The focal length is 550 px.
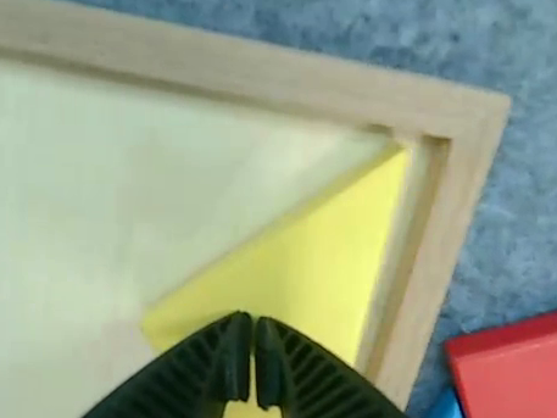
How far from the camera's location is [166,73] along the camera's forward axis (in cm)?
10.4

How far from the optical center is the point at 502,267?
127mm

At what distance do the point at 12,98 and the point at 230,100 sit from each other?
0.143 ft

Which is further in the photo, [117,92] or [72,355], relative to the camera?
[72,355]

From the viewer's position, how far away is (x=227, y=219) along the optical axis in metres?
0.120

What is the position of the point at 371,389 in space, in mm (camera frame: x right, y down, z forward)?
(16, 32, 97)

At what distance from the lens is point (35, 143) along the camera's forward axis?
0.376ft

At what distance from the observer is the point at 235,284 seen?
122 millimetres

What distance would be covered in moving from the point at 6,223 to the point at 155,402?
57 millimetres

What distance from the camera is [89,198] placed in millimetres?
119

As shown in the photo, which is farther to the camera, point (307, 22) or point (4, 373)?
point (4, 373)

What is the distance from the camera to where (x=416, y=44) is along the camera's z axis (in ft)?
0.360

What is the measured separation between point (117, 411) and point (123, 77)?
63 mm

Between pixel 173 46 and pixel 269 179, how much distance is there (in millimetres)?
33

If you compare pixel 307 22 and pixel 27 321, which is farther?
pixel 27 321

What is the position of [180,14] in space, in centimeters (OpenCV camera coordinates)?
(-1.9, -3.8, 10.9)

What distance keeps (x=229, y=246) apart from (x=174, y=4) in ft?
0.168

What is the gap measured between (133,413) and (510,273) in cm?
8.9

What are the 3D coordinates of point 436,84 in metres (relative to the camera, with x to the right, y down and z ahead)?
(0.030, -0.024, 0.106)

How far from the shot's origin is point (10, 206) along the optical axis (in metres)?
0.120

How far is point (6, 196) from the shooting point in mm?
119
